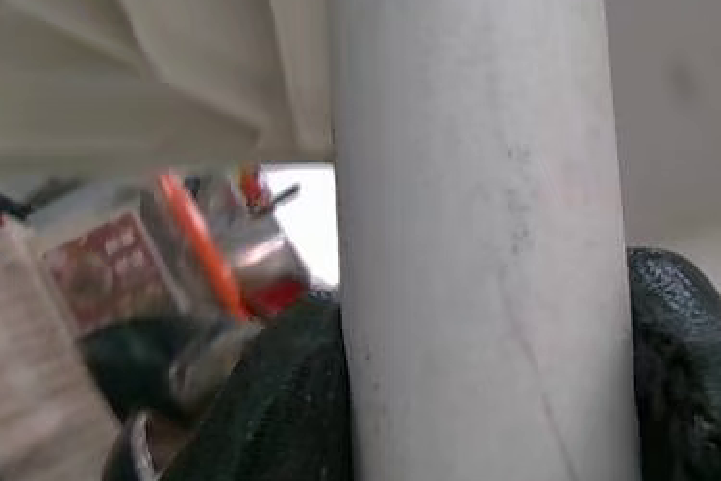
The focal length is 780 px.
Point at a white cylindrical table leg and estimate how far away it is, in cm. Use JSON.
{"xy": [485, 295], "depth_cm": 7.0}
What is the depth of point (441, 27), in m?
0.071
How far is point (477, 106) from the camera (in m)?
0.071
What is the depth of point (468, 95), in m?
0.071
